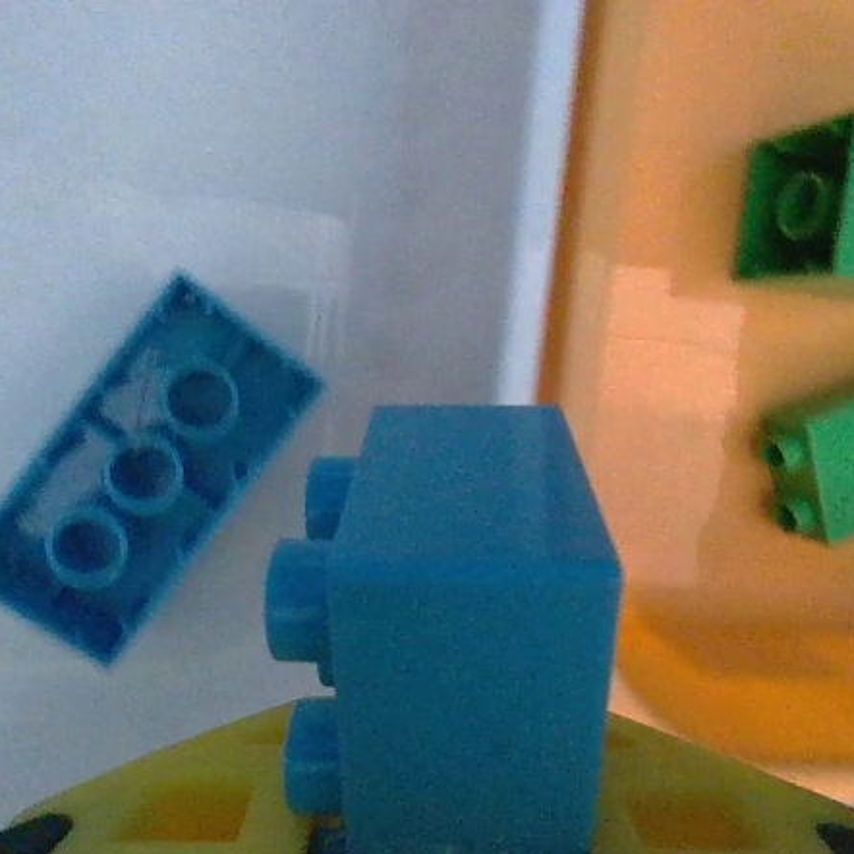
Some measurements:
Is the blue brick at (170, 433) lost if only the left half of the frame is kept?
No.
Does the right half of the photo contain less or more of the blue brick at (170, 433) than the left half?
Less.
